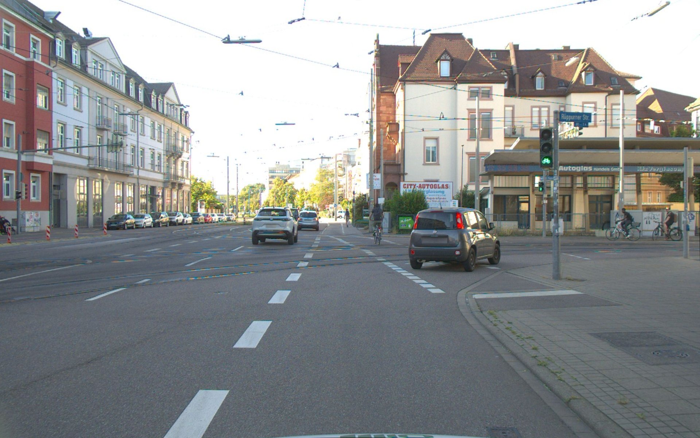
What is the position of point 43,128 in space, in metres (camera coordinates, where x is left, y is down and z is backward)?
(24.23, -6.42, -45.61)

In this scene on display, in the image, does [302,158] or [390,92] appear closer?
[390,92]

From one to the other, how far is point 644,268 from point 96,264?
14808mm

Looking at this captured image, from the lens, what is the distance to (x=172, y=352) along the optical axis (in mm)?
6141

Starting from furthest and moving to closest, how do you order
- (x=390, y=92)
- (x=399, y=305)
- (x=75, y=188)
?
(x=390, y=92) → (x=75, y=188) → (x=399, y=305)

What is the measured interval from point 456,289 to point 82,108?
51.9 meters

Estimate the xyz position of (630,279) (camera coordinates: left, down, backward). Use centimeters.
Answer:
(-592, 132, -1265)

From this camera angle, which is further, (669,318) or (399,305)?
(399,305)

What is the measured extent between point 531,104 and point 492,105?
8.27 meters

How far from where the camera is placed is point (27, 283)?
12.2m

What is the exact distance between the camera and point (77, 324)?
7653 millimetres

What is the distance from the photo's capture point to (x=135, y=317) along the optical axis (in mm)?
8231

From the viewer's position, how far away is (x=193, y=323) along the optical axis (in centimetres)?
776

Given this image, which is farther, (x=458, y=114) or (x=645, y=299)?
(x=458, y=114)

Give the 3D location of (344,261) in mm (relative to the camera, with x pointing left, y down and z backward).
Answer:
(331, 1289, -17145)

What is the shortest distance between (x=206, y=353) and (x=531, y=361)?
3.34 metres

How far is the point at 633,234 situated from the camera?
31.8m

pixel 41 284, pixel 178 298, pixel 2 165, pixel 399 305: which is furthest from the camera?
pixel 2 165

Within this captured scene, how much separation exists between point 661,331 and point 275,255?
13.9m

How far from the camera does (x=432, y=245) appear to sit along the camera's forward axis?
1413 cm

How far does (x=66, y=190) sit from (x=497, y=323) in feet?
168

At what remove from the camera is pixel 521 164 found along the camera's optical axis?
3659 cm

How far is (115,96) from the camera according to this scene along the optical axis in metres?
61.6
